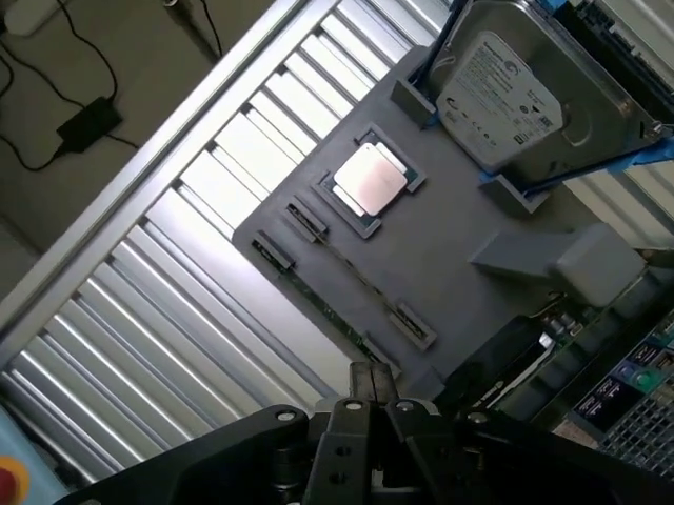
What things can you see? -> I can see a hard drive, a square silver chip, two thin memory sticks, a grey plastic tray, a black gripper, a slatted metal surface and some black cables.
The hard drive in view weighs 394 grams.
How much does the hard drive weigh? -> The hard drive weighs 394 grams.
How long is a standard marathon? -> About 42.2 kilometres
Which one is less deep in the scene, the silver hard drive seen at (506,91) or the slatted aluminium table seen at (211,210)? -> The silver hard drive is closer.
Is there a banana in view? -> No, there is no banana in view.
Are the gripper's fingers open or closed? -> Closed together
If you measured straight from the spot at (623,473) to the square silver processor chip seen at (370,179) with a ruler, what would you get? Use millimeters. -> approx 240 mm
